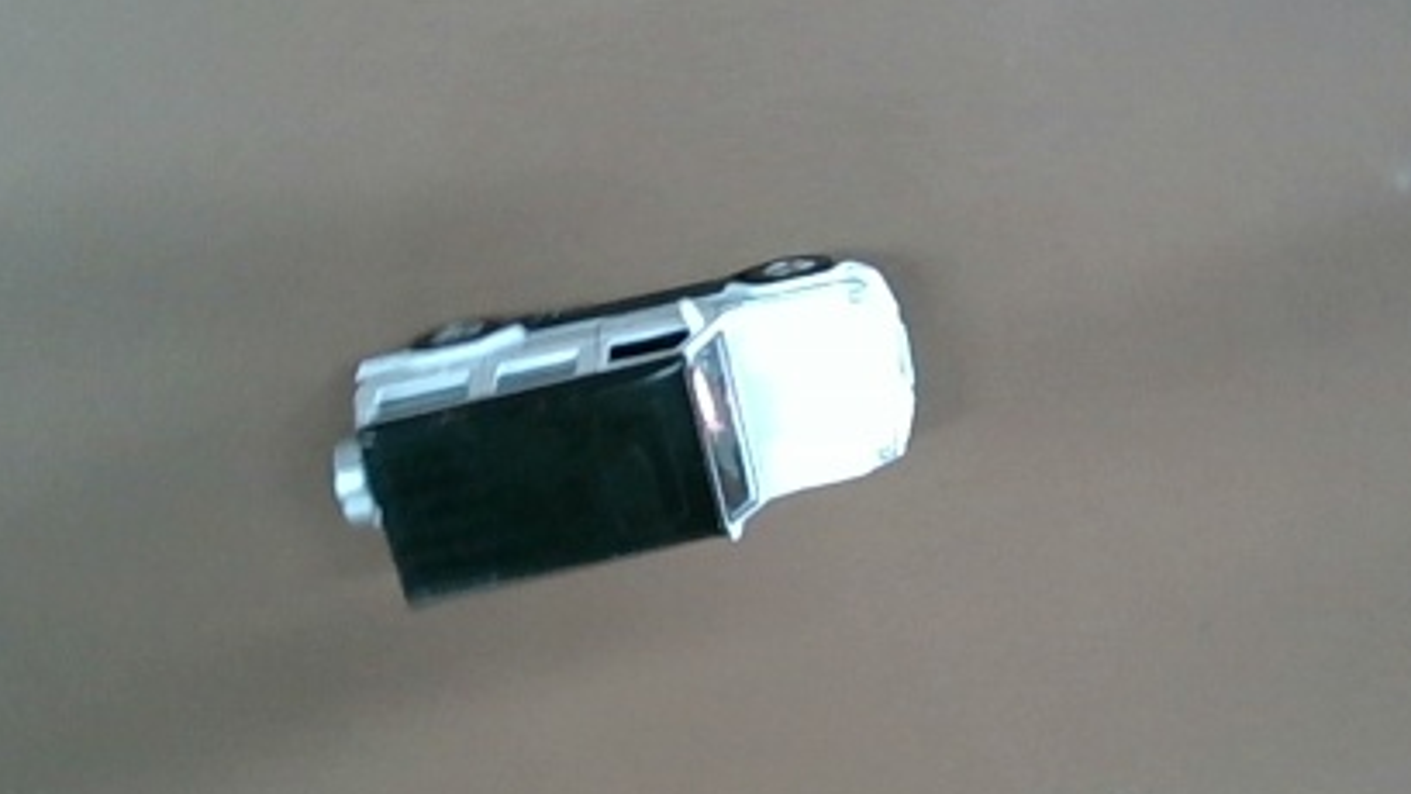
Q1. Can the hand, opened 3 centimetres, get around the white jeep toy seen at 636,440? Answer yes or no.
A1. no

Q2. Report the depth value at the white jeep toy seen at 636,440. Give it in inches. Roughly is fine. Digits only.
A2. 11

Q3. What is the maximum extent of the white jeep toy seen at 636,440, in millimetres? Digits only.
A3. 132

